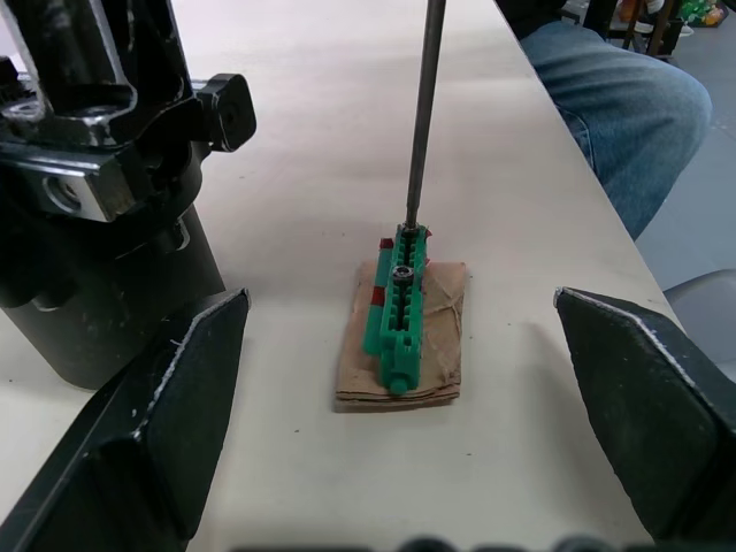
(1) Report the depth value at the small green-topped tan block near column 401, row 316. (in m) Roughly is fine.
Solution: 0.10
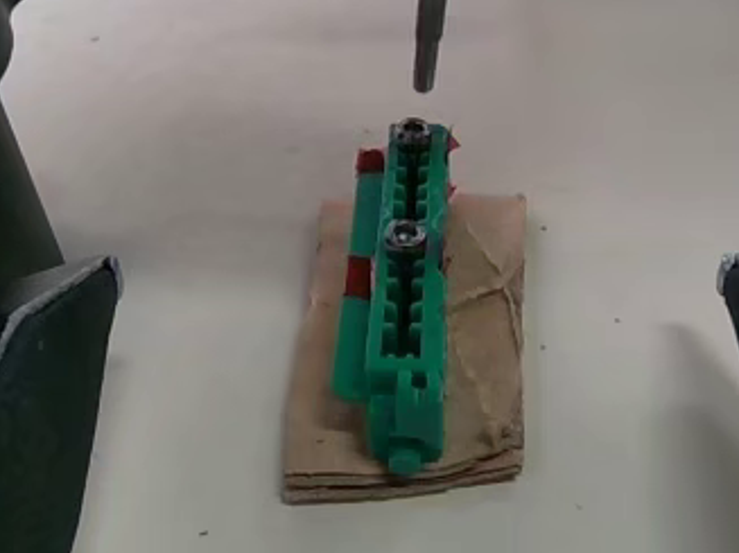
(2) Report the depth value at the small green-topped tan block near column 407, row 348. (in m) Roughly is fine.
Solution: 0.10
